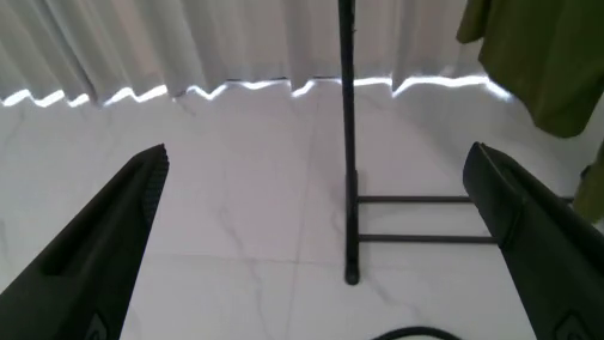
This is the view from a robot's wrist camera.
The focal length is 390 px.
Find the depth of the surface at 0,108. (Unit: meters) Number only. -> 1.83
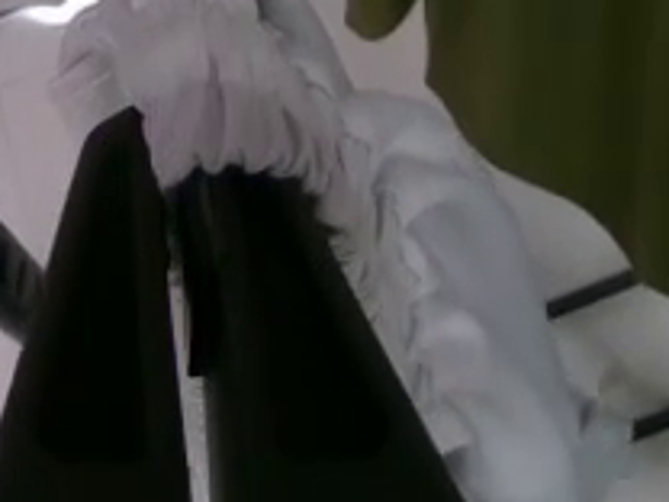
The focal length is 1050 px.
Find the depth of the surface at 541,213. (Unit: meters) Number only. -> 1.26
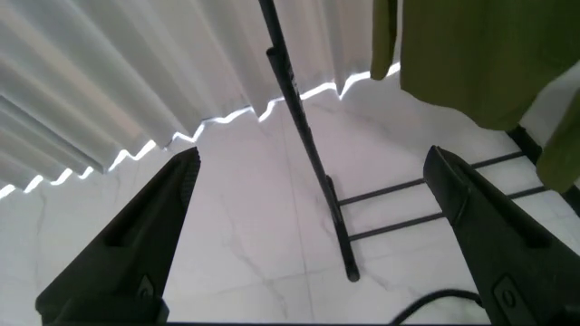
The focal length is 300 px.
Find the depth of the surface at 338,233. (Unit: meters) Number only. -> 1.02
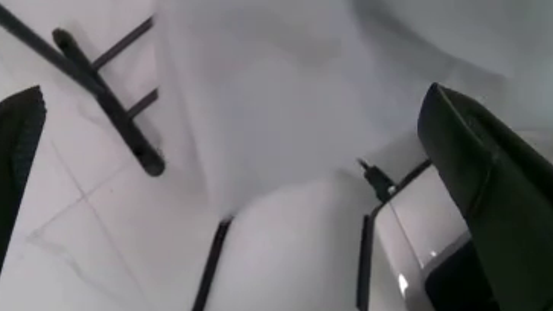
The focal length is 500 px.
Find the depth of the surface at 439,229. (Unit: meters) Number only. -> 0.69
